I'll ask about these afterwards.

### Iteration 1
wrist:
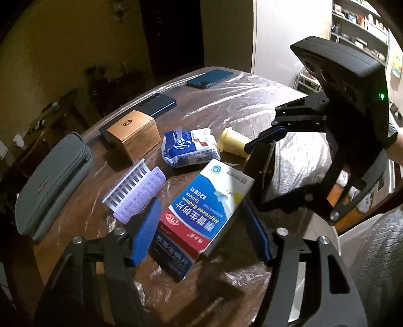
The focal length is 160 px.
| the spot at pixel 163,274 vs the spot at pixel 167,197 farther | The spot at pixel 167,197 |
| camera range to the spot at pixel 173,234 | 10.6 cm |

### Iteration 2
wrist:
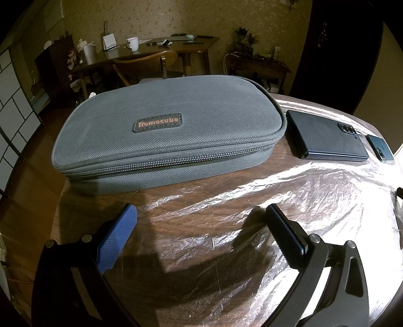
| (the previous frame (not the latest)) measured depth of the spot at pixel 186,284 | 10.8 cm |
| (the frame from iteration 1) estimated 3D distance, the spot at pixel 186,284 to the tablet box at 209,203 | 8.1 cm |
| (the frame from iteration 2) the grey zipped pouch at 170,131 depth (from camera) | 10.0 cm |
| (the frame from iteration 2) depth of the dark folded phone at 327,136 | 14.3 cm |
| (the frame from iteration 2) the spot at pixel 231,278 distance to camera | 8.2 cm |
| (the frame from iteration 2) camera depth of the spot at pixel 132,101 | 12.1 cm |
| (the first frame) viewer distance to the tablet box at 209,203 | 11.5 cm |
